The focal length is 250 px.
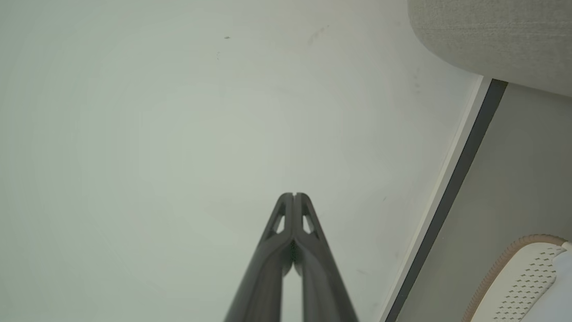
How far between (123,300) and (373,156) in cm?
88.5

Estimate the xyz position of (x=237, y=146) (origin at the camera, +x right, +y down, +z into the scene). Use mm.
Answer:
(-112, -33, 572)

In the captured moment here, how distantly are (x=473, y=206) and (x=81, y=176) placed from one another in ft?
3.108

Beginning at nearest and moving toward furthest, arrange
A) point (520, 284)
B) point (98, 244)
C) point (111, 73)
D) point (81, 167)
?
1. point (520, 284)
2. point (111, 73)
3. point (81, 167)
4. point (98, 244)

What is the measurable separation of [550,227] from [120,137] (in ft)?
2.844

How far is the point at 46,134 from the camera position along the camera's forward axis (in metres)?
0.545

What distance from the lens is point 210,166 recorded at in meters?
0.591

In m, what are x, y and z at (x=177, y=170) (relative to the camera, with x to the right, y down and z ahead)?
(-0.255, 0.021, 0.592)

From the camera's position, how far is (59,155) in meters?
0.566

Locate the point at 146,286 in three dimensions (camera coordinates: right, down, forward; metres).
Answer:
(-0.437, 0.390, 0.746)

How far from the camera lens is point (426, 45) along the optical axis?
0.349m

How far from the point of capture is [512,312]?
368 mm

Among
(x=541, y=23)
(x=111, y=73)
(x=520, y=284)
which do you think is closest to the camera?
(x=541, y=23)

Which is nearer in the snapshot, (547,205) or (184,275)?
(547,205)

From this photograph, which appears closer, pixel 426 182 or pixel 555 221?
pixel 555 221

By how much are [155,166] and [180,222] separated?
16.5 cm

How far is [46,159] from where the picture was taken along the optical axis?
1.859 ft

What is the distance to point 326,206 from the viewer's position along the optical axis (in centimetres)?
64.3

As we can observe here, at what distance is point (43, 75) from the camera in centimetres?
49.7

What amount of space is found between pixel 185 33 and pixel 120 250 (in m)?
0.595

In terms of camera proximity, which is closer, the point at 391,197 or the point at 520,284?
the point at 520,284

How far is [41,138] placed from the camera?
0.547 meters

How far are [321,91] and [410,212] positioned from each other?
1.350ft
